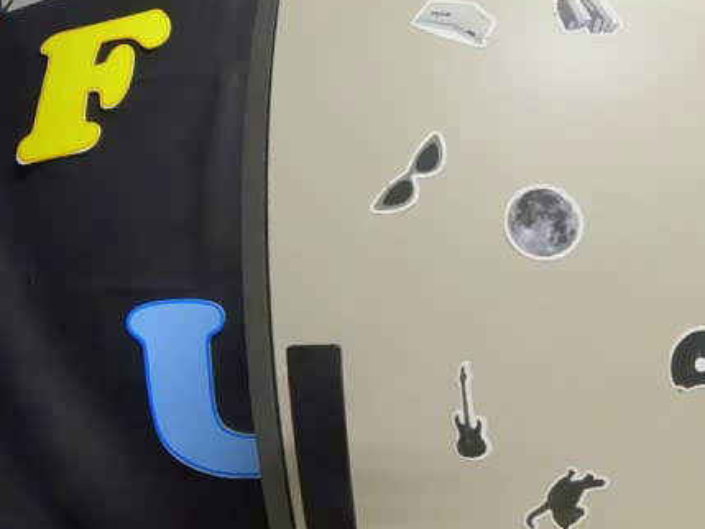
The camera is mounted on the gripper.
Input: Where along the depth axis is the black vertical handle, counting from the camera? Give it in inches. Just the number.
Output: 11
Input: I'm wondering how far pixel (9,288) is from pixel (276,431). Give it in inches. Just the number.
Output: 29
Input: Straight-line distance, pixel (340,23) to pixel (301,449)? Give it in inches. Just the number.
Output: 11
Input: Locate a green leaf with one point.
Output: Not visible
